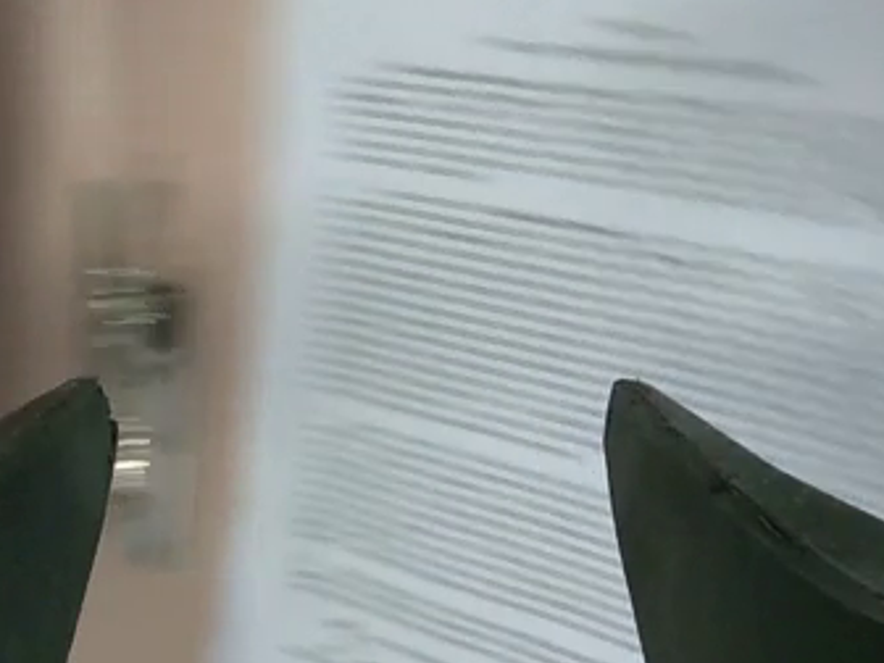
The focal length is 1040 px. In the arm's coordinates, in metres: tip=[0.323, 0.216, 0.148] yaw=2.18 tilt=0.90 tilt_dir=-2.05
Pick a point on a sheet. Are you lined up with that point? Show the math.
Sheet: at (795, 151)
Spot straight below the gripper: (647, 299)
Error right in the picture ≈ 0.034 m
Error up in the picture ≈ 0.037 m
Picture right, in the arm's axes = (cos(yaw), sin(yaw)) = (cos(2.18), sin(2.18)) = (-0.572, 0.820)
Picture up, in the arm's axes = (-sin(yaw), cos(yaw)) = (-0.820, -0.572)
Move = error right × picture right + error up × picture up = 0.034 × (-0.572, 0.820) + 0.037 × (-0.820, -0.572) = (-0.050, 0.007) m
Target = tip + move = (0.323, 0.216) + (-0.050, 0.007) = (0.273, 0.223) m
Length of the move = √((-0.050)² + 0.007²) = 0.050 m
Lined up (within 0.02 m)? 0.050 ≥ 0.02, so no
